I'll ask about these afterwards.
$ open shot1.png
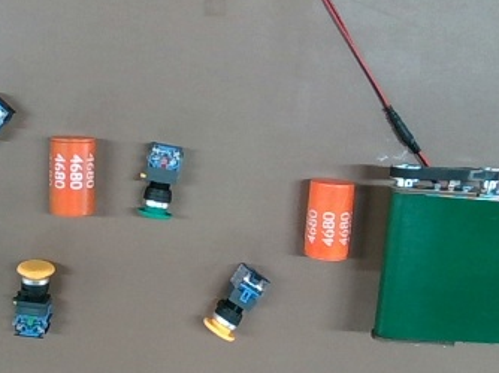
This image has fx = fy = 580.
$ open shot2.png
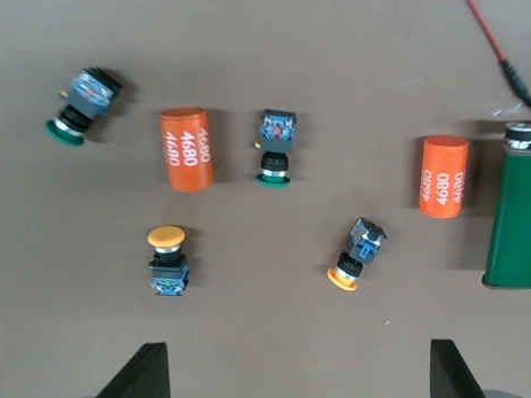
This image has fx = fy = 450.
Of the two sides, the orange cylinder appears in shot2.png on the left.
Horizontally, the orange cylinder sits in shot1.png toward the right.
